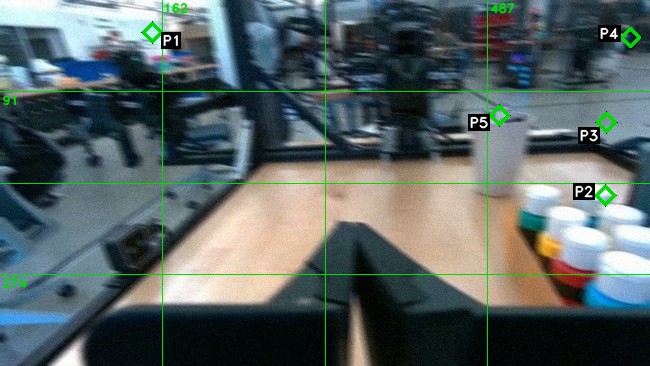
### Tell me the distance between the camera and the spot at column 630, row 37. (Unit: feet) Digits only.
17.2

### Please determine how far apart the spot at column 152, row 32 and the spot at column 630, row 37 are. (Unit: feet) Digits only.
24.9

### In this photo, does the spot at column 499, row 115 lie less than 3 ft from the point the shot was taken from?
yes

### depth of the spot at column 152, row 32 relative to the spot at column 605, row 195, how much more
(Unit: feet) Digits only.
16.0

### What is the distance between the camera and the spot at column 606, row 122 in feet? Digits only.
11.8

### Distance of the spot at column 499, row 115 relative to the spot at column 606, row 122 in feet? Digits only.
13.9

